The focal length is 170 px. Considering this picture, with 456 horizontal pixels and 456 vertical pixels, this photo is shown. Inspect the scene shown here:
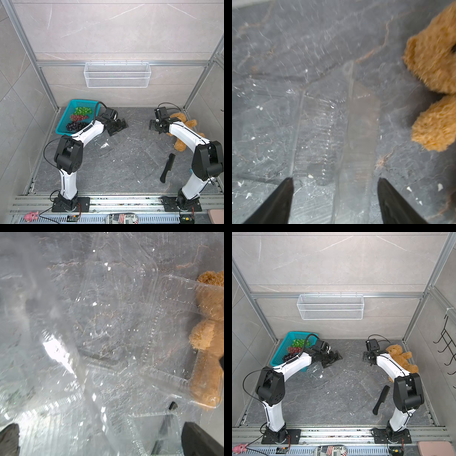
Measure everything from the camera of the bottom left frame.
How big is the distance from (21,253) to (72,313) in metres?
0.077

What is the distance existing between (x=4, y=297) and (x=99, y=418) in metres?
0.205

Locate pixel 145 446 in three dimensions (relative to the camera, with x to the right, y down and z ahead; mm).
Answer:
(71, 207, 374)

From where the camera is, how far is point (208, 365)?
0.420 m

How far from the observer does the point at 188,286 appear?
382mm

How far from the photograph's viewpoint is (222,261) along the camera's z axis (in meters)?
0.488

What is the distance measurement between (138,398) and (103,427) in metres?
0.090

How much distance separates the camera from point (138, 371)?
315 mm

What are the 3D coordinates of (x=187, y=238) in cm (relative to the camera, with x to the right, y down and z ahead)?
(15.4, -20.4, 35.0)

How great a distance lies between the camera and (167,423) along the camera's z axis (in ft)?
1.397

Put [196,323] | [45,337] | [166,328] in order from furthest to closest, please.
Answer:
[196,323]
[166,328]
[45,337]

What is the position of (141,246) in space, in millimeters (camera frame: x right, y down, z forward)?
(46, -143, 264)

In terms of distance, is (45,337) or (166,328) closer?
(45,337)

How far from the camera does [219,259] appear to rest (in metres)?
0.476

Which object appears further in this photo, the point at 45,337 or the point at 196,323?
the point at 196,323

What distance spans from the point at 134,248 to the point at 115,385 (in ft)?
0.666

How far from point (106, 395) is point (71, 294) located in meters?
0.155

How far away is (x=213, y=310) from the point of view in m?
0.396

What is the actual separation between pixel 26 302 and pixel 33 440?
151 millimetres

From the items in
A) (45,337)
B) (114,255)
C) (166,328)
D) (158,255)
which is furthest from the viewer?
(166,328)

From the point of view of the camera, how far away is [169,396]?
0.410m

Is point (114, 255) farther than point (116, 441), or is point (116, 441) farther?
point (116, 441)

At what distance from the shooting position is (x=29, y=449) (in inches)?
7.70
